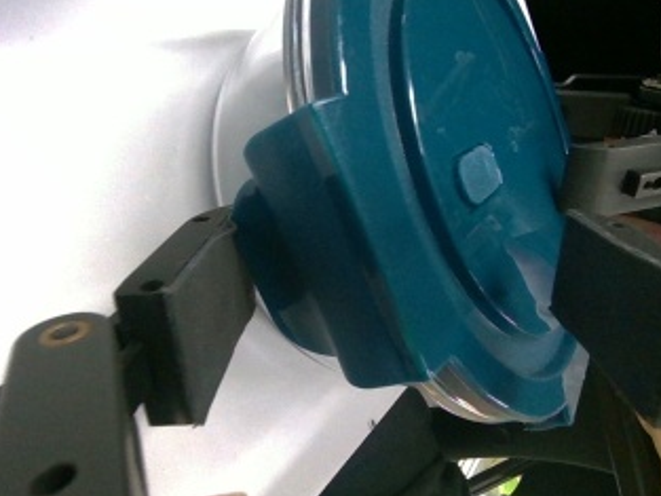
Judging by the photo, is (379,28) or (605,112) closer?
(379,28)

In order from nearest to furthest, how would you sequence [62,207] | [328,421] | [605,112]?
[62,207] < [328,421] < [605,112]

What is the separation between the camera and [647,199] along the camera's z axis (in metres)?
0.14

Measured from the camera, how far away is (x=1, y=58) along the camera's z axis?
105 mm

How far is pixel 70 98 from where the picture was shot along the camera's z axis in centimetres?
11.3

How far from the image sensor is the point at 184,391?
0.07m

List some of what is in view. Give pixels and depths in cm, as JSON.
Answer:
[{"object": "lid", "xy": [423, 195], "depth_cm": 8.4}]

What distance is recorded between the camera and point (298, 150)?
7.0 centimetres

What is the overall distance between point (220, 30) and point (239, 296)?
4.02 inches

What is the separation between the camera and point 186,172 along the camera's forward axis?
0.13m

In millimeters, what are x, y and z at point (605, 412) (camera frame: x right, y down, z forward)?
(214, 129, 337)

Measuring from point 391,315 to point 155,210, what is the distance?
0.08 metres

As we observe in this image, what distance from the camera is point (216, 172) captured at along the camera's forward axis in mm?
138

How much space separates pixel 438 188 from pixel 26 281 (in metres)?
0.09

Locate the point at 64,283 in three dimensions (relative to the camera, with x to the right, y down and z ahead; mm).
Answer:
(-57, 8, 104)

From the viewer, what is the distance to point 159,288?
0.216ft

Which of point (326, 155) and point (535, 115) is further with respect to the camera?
point (535, 115)

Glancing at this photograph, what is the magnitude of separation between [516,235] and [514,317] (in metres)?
0.03
